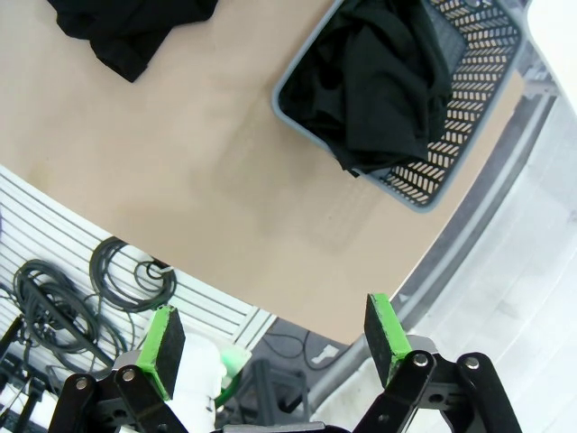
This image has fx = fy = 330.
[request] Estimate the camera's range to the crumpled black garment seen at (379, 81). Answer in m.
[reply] 0.264 meters.
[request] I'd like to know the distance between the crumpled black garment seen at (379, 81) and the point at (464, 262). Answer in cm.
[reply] 156.8 centimeters.
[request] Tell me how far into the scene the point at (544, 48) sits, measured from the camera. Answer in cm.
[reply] 44.2 centimeters.
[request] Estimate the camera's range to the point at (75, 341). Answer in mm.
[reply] 621 millimeters.
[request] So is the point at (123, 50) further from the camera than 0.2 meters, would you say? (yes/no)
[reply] Yes.
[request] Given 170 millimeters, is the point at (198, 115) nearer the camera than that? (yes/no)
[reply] No.
